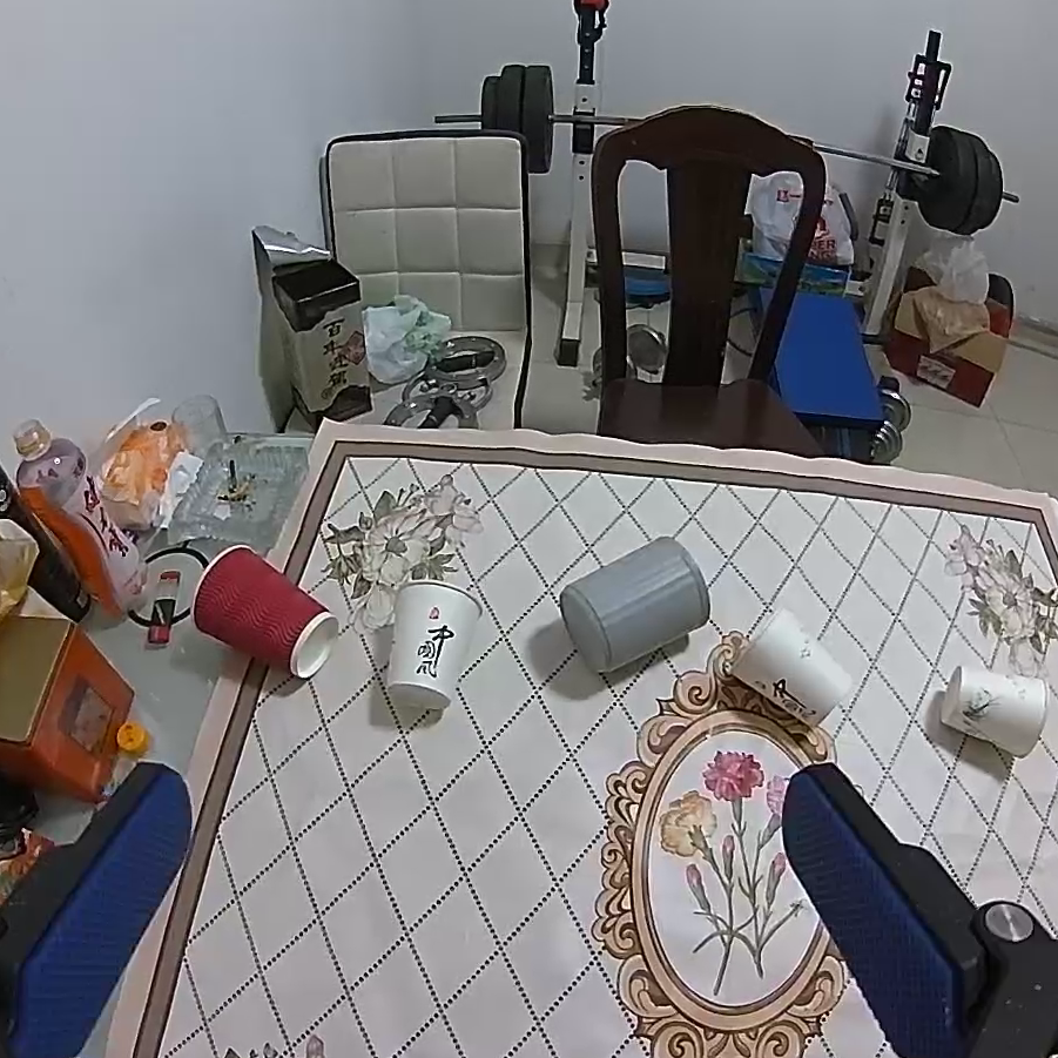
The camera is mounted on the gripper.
(1) Imagine wiping the image blank with a sideways stroke beginning at the left border. Does the red cup at (x=251, y=605) vanish ahead of the centre point? Return JSON.
Solution: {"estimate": "yes"}
(2) To push the red cup at (x=251, y=605) toward the white printed cup at (x=433, y=621), which side of the red cup at (x=251, y=605) does my hand go on, left or right, from the camera's view? Return JSON.
Solution: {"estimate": "left"}
